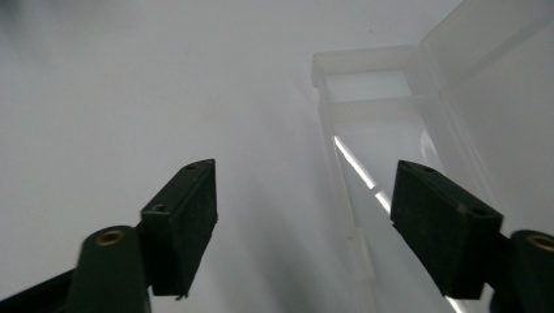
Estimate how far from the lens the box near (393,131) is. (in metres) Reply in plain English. Maybe 0.184 m.
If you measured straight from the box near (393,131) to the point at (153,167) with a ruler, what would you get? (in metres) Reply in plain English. Roughly 0.153 m.
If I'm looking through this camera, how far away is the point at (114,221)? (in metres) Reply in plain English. It's 0.157 m away.
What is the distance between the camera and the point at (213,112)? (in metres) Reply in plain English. About 0.189 m.
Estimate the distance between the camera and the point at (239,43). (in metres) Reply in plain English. Approximately 0.218 m.
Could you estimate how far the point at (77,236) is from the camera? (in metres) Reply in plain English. It's roughly 0.153 m from the lens.
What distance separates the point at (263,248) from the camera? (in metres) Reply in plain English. Its depth is about 0.151 m.
